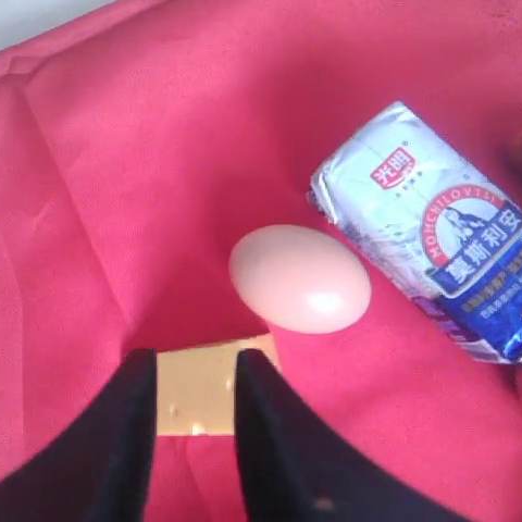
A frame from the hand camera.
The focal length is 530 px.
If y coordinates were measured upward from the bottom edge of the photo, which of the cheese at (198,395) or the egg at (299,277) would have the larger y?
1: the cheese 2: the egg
2
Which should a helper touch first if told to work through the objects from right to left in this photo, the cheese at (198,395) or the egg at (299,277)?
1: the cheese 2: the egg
2
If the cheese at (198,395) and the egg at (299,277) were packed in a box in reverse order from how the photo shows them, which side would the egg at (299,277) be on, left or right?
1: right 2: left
2
